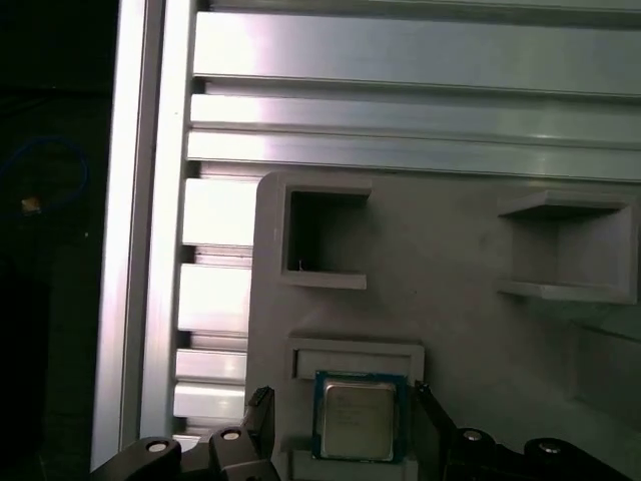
Distance from camera: which is greater, the spot at pixel x=197, y=307 or the spot at pixel x=97, y=140?
spot at pixel x=97, y=140
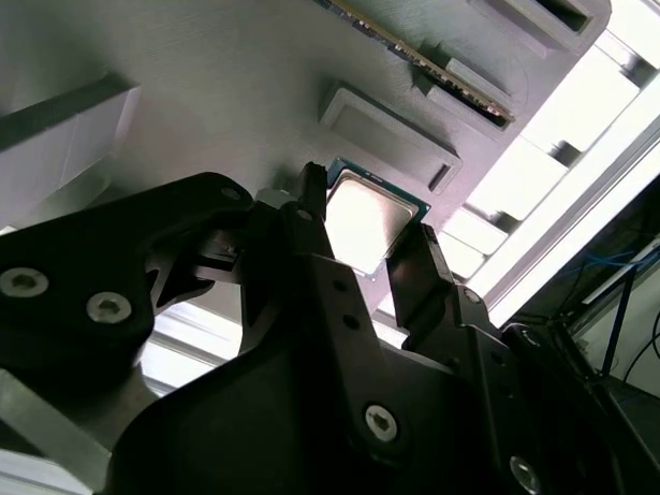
Distance from camera: which is greater, the spot at pixel x=120, y=280 or the spot at pixel x=210, y=223?
spot at pixel x=210, y=223
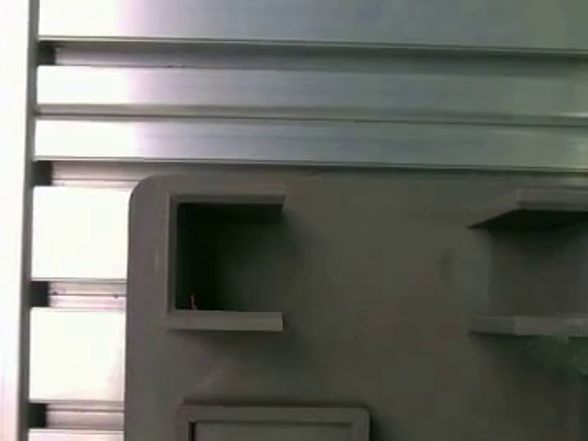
Distance from camera: which is greater, the spot at pixel x=174, y=281 or the spot at pixel x=271, y=126?
spot at pixel x=271, y=126
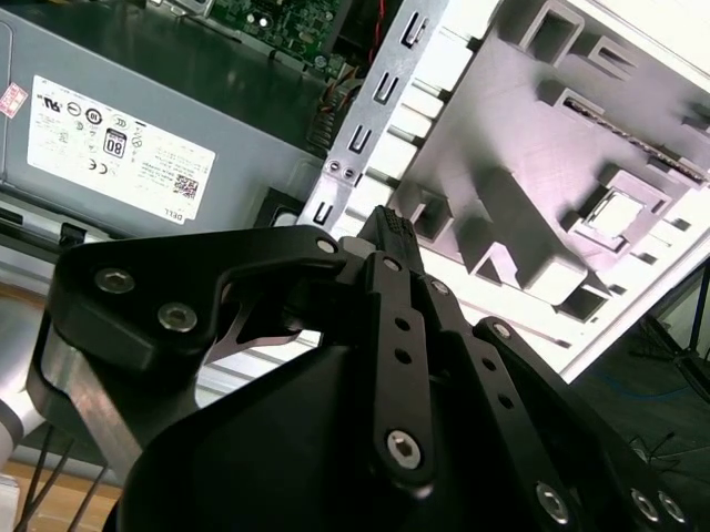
Distance from camera: which is greater, the spot at pixel x=212, y=212 or the spot at pixel x=338, y=17?
spot at pixel x=212, y=212
